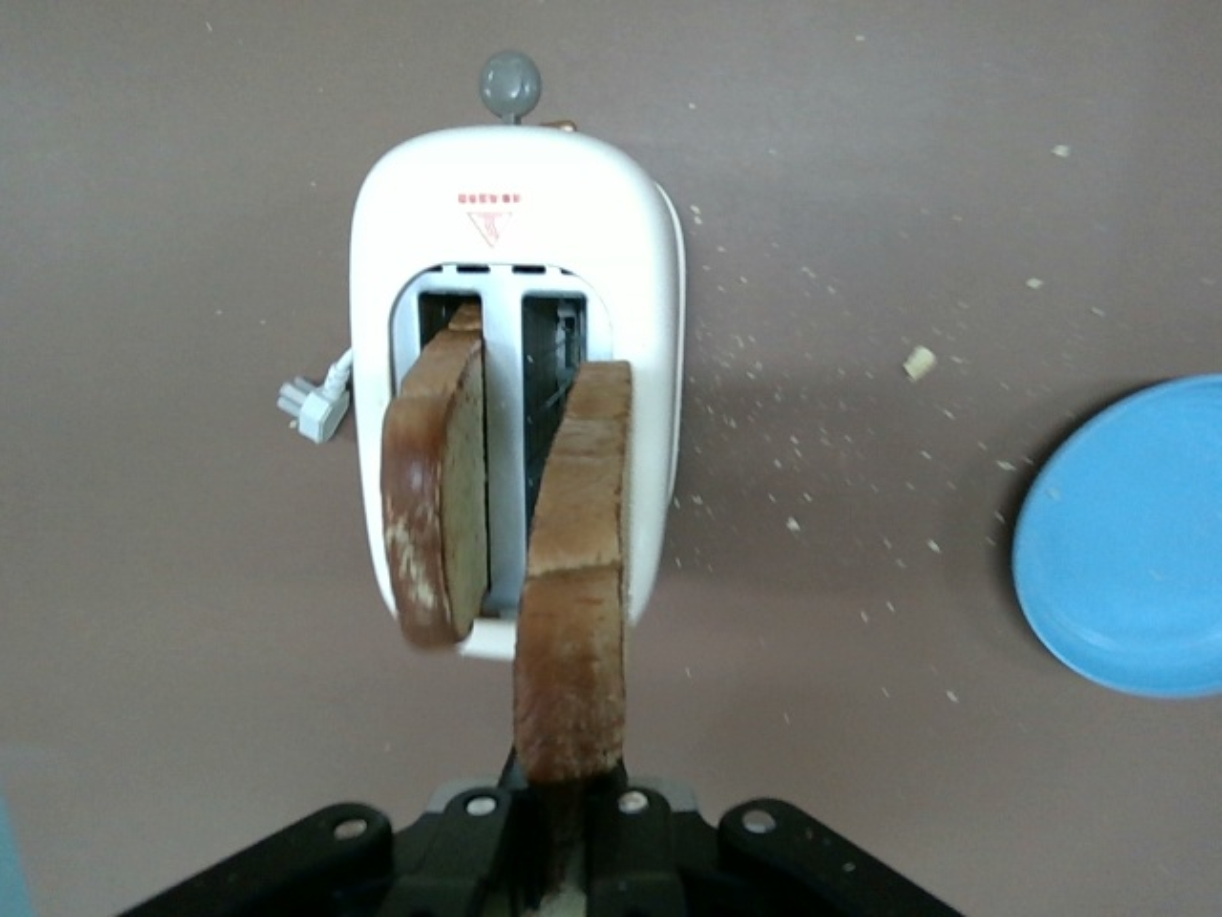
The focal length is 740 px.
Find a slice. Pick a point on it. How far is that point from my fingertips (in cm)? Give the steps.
Where the fingertips would meet: at (571, 746), depth ≈ 16.4 cm
Slice: at (434, 469), depth ≈ 23.1 cm
Ahead = object depth - fingertip depth = 23.1 - 16.4 = 6.7 cm
Right of the fingertips ≈ -4.7 cm
Down from the fingertips ≈ -6.2 cm
Total distance = √(ahead² + right² + down²) = √(6.7² + (-4.7)² + (-6.2)²) = 10.3 cm
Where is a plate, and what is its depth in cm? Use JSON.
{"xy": [1117, 539], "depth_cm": 44.5}
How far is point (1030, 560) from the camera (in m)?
0.45
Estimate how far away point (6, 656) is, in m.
0.54
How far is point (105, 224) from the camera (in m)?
0.45
